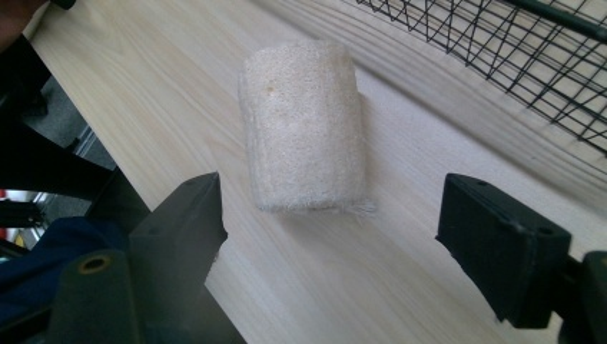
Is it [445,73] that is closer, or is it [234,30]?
[445,73]

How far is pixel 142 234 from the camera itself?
6.7 cm

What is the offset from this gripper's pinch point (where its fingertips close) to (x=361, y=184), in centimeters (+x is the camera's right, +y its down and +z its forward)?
(1.9, -0.1, 3.5)

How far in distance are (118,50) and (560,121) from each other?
0.34 m

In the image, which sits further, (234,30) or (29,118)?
(29,118)

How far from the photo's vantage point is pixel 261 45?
0.749ft

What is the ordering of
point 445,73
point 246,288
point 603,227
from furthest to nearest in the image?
point 246,288, point 445,73, point 603,227

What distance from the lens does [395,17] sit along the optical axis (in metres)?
0.19

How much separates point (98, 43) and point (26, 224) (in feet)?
4.29

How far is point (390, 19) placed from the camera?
19.5 centimetres

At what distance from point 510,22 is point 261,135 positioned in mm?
146

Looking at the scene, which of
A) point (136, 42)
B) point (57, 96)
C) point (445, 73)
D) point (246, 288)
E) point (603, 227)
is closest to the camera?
point (603, 227)

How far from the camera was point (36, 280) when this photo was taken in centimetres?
29.2

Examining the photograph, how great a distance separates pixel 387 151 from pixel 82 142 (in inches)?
53.60

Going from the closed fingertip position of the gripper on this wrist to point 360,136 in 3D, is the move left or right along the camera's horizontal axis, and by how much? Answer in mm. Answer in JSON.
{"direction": "right", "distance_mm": 19}

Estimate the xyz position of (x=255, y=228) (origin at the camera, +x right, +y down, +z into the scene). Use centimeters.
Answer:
(-3.1, 3.8, 20.6)

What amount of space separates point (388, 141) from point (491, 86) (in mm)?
61

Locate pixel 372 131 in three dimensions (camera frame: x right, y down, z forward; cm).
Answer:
(4.2, -2.4, 18.8)

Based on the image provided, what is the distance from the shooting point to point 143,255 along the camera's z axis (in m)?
0.06

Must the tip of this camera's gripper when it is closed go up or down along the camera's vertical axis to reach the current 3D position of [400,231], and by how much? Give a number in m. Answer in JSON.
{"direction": "down", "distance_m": 0.027}

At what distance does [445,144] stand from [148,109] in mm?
229

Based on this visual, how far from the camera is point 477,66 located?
169 mm

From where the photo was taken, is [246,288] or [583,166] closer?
[583,166]

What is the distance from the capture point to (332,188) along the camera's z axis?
0.451 ft

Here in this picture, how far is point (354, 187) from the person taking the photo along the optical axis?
0.14m

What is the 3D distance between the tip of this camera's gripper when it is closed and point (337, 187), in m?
0.03

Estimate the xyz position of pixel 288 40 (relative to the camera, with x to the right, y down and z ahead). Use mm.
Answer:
(-10, -93, 220)
